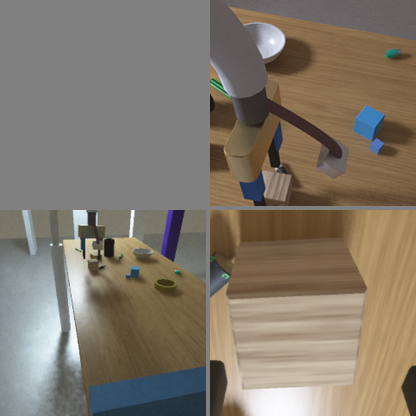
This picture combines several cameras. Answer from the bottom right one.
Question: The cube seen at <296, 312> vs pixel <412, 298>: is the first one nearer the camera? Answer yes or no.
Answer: Yes

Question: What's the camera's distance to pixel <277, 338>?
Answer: 110 millimeters

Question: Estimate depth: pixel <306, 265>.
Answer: 116 millimeters

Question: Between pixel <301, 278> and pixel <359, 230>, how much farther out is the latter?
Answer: 32 millimeters

